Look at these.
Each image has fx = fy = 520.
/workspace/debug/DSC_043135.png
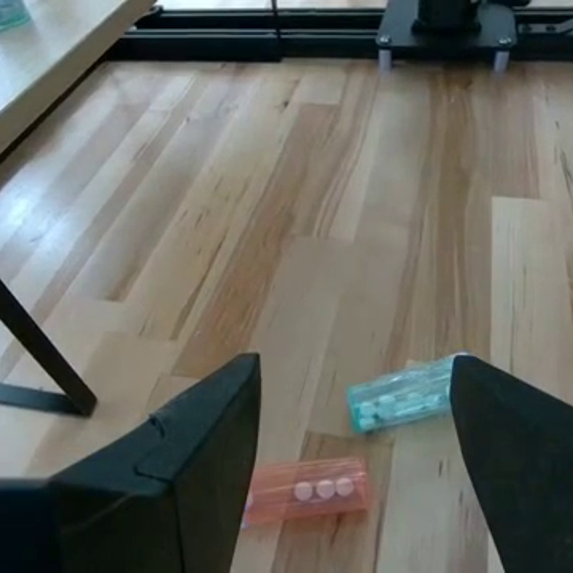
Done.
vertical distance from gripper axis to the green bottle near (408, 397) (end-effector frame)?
Just 7.6 cm down.
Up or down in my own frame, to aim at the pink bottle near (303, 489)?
Down, as the camera sees it.
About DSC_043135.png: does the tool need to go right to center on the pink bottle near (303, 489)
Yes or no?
No.
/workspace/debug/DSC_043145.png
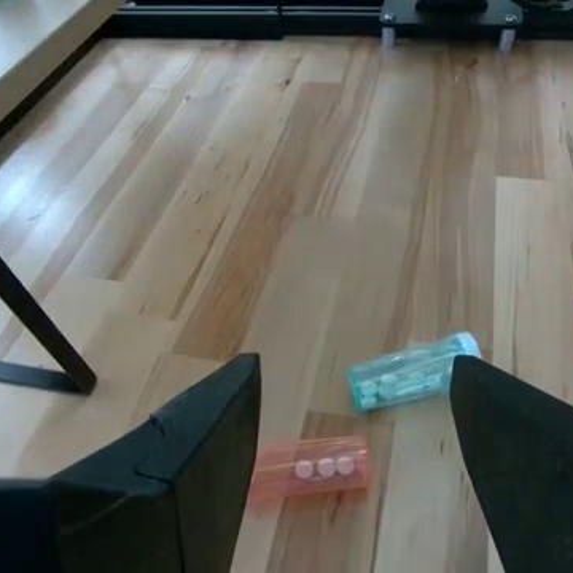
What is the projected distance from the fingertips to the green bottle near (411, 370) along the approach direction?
Around 12.0 cm forward.
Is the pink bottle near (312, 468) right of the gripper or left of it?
Pretty sure it's left.
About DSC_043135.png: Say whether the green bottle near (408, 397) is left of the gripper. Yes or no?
No.
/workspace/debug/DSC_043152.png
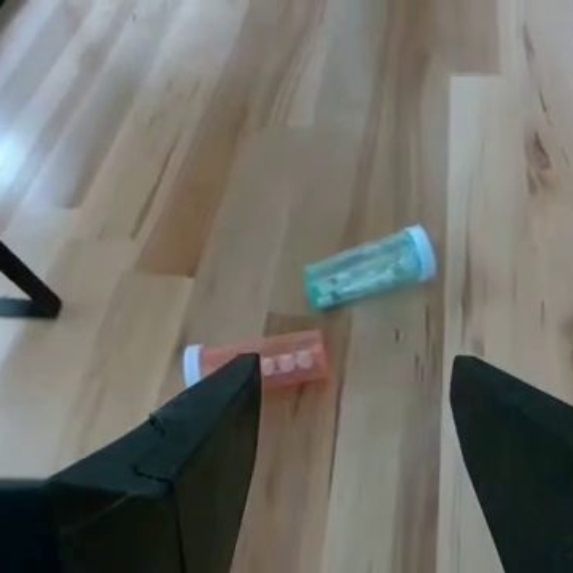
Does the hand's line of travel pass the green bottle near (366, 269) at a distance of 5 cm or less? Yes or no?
Yes.
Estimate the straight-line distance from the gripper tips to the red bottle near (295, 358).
I'd put it at 12.5 cm.
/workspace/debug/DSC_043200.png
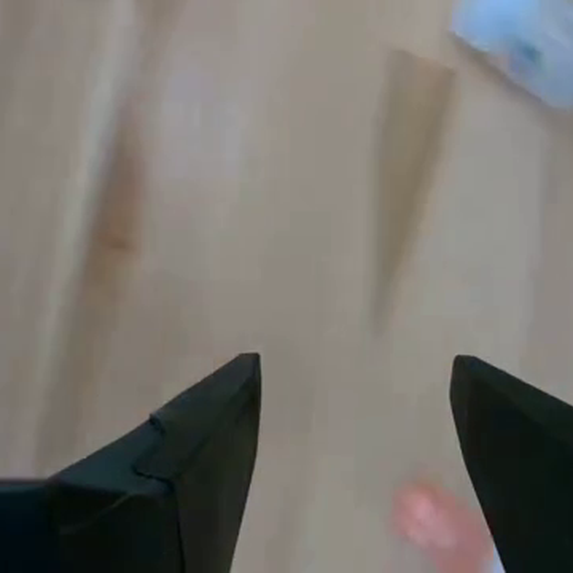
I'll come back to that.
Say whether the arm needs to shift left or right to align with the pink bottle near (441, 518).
Right for the pink bottle near (441, 518).
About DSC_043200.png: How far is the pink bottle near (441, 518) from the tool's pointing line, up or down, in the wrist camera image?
Around 10.2 cm down, I think.
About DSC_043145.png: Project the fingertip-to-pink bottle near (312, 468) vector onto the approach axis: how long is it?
9.0 cm or so.
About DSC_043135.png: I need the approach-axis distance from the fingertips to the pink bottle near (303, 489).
That'd be 8.8 cm.
